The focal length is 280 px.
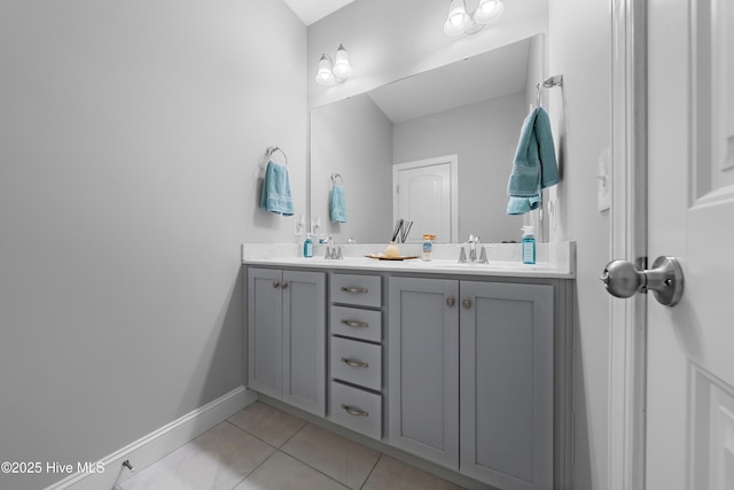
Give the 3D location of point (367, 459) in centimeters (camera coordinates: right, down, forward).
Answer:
(0, 95, 126)

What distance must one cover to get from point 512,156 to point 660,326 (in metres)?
1.26

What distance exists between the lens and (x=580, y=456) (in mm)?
820

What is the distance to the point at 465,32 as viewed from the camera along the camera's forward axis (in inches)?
61.2

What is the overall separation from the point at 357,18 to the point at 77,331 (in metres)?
2.30

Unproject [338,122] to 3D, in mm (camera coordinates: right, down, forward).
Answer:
(-204, -892, 2055)

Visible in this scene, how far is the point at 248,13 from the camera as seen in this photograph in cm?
172

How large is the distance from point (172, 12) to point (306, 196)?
46.8 inches

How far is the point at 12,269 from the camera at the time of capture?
36.7 inches

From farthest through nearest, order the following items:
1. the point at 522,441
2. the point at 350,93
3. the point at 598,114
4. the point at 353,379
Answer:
the point at 350,93
the point at 353,379
the point at 522,441
the point at 598,114

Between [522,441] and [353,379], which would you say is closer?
[522,441]

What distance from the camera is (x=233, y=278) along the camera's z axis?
1.65m

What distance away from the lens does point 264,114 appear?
182 cm

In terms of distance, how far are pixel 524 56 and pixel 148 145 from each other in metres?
1.85

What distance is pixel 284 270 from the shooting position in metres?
1.50

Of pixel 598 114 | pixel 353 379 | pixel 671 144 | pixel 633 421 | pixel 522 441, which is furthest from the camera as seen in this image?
pixel 353 379

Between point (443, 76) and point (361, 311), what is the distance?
141cm

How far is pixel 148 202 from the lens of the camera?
1267 mm

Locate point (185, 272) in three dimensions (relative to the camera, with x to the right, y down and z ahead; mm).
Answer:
(-906, 137, 1409)

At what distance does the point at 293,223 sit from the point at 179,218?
0.76 m

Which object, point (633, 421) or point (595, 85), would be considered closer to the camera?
point (633, 421)

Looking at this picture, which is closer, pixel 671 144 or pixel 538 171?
pixel 671 144

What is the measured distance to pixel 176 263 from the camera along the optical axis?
1371mm
